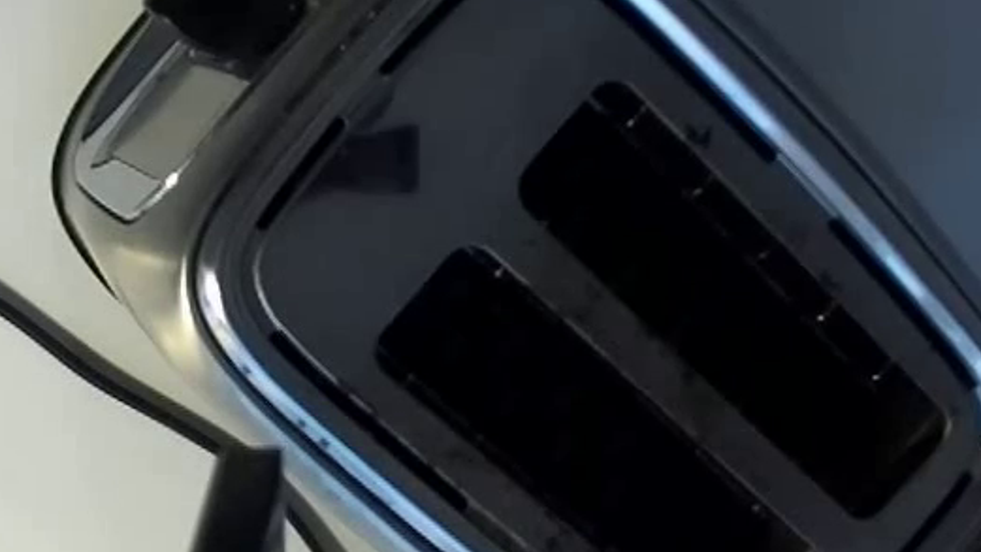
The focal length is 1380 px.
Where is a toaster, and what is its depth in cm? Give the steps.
Location: (494, 225)
Opposite edges: (328, 508), (768, 47)
Size in pixels = √((768 − 328)² + (508 − 47)²) = 637 px
Actual size ≈ 14.9 cm
Distance = focal length × actual size / size in pixels = 1380 × 14.9 / 637 = 32.3 cm
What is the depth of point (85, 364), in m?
0.477
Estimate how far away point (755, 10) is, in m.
0.504
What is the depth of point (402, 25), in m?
0.299
